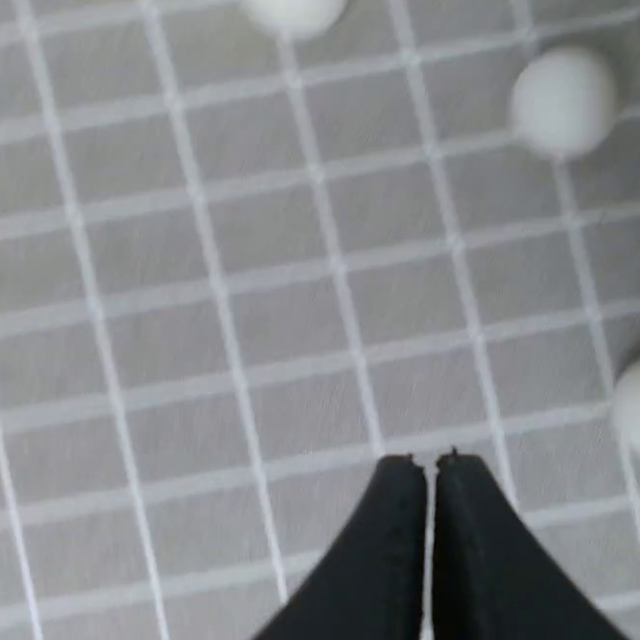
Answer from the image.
What gripper opening do I need for the ball at (x=566, y=99) (m)? Reply in plain English.
The ball at (x=566, y=99) is approximately 0.039m in width.

Range to the ball at (x=566, y=99) (m)? Reply in plain English.
From the lens, the ball at (x=566, y=99) is about 0.311m away.

